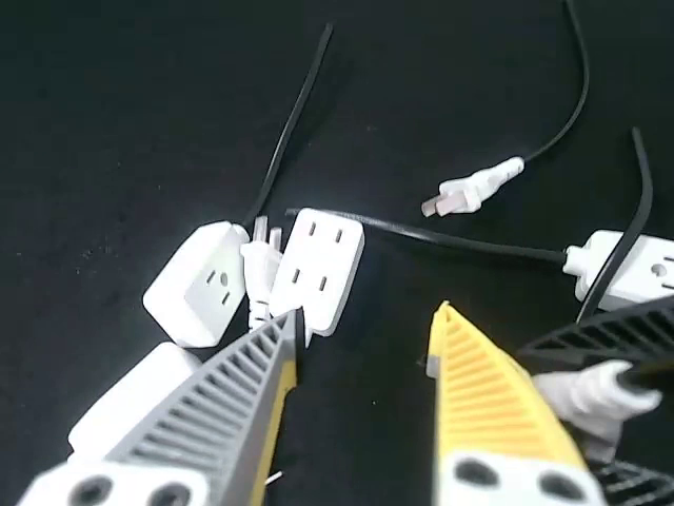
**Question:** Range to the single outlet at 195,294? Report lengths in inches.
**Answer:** 7 in.

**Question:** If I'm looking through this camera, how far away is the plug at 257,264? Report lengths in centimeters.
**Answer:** 20 cm.

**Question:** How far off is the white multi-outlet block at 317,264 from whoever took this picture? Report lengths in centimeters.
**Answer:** 20 cm.

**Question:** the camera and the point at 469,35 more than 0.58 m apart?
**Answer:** No.

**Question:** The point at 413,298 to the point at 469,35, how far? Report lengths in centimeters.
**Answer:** 17 cm.

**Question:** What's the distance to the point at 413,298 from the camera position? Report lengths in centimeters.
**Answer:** 21 cm.

